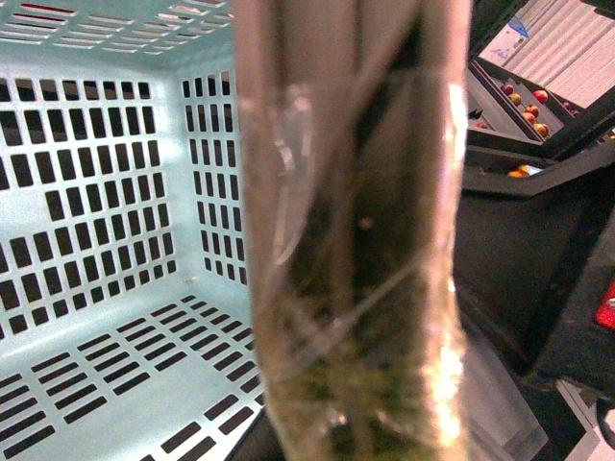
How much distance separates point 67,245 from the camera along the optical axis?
11.18 inches

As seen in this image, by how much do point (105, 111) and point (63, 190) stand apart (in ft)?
0.212

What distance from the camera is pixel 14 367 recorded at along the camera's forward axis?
26.5cm

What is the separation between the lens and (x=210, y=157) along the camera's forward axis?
0.306m

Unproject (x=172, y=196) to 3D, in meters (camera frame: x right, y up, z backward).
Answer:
(-0.118, 0.035, -0.336)

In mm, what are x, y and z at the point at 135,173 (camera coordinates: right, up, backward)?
(-139, 51, -309)

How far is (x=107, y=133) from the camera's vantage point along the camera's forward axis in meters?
0.285

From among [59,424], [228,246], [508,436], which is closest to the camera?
[59,424]

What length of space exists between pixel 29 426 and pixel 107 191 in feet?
0.546

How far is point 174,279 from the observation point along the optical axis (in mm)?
355

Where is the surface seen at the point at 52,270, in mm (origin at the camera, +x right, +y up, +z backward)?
(-191, -26, -284)

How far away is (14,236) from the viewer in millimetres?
255

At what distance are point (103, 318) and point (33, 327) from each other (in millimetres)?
47

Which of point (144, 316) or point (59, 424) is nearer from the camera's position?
point (59, 424)

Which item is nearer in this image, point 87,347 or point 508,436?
point 87,347

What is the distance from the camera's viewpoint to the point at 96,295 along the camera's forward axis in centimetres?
31.0

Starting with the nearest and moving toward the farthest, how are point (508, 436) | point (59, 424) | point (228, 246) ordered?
point (59, 424) < point (228, 246) < point (508, 436)

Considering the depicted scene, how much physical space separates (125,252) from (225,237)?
0.086 meters

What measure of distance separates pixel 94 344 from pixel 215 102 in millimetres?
207

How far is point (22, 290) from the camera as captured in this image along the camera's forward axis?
267 millimetres

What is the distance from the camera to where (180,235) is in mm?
350

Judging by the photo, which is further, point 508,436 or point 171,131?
point 508,436

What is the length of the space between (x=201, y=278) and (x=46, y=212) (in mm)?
136
